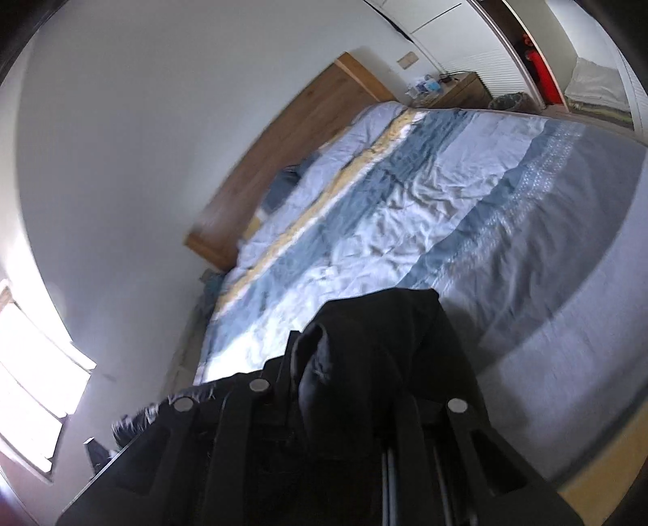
### Tell me how far into the scene the spot at (256, 281) sits, measured from the camera. A rough figure will do.
~4 feet

### am i right that the spot at (481, 281) is further from camera than the spot at (194, 119)
No

### how far away is the spot at (141, 339) from the camera in this shot
A rough figure will do.
~5 feet

